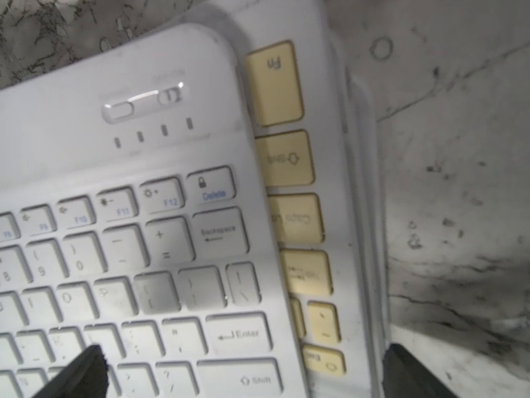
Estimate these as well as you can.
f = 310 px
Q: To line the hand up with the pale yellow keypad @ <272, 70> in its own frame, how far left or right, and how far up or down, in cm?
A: You'd move 0.6 cm right and 7.9 cm up.
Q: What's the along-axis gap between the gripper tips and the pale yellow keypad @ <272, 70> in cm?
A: Roughly 2.0 cm ahead of the tips.
